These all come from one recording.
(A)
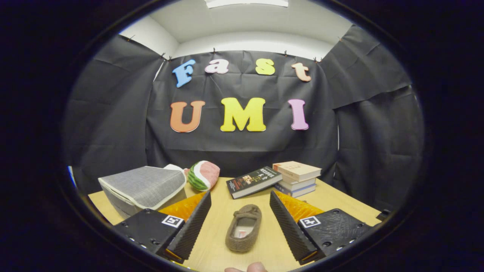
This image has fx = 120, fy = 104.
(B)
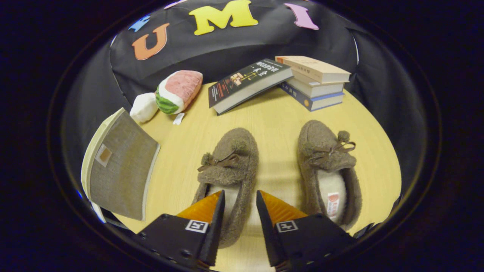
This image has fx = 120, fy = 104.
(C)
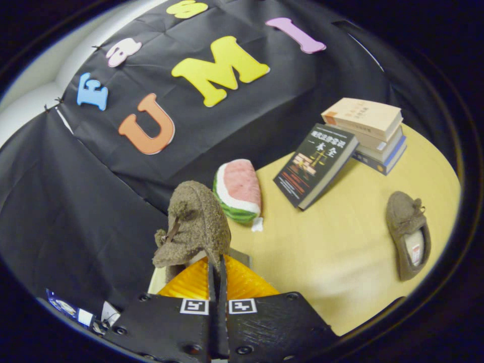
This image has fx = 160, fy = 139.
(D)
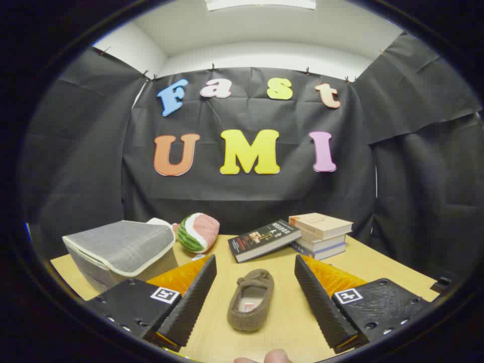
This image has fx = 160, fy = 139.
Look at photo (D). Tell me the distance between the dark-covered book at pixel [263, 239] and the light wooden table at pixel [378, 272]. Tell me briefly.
Just about 43.5 centimeters.
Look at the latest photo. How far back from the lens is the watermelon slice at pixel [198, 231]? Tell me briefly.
The watermelon slice at pixel [198, 231] sits about 56.2 centimeters away.
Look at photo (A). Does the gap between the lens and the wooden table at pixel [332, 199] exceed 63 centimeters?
no
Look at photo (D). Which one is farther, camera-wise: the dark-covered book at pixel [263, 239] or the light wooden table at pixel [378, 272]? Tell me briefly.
The dark-covered book is further away.
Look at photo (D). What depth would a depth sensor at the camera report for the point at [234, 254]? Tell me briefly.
Close to 49.7 centimeters.
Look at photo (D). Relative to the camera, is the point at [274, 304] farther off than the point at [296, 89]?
no
